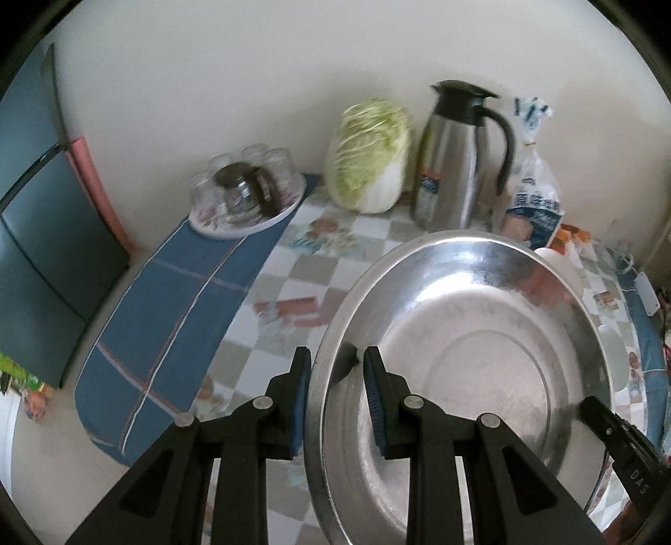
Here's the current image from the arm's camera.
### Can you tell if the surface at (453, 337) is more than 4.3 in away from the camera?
Yes.

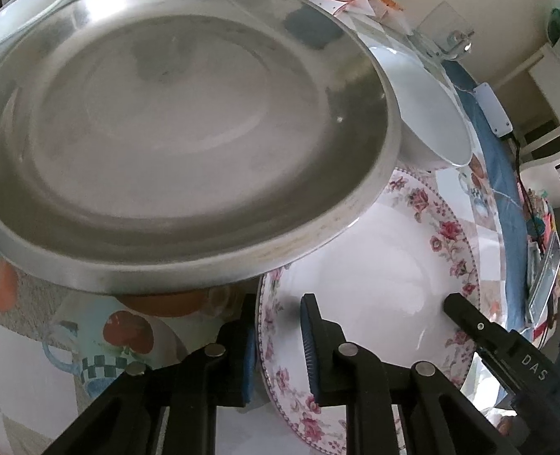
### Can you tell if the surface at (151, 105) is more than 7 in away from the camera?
No.

